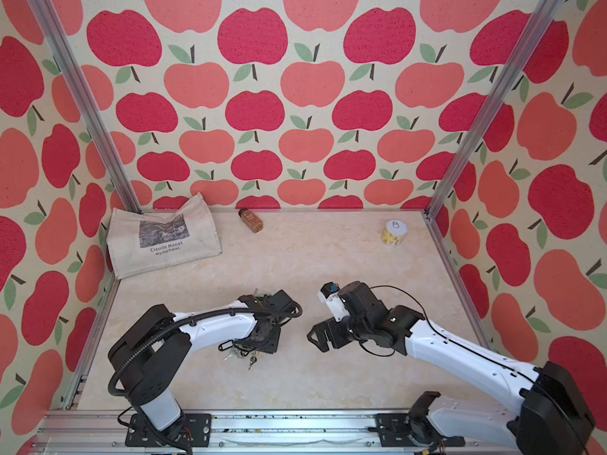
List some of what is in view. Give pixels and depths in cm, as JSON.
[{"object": "small amber bottle", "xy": [250, 218], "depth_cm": 116.2}]
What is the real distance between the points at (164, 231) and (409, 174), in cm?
91.1
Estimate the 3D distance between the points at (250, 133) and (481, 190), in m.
0.774
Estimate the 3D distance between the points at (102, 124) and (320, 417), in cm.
107.6
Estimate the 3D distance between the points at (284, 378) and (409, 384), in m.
0.333
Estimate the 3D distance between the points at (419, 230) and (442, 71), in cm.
53.4
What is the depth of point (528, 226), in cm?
80.1
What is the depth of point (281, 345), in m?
0.892
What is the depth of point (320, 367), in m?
0.852
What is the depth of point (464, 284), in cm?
107.1
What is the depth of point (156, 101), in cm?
95.3
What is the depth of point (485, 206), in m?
0.972
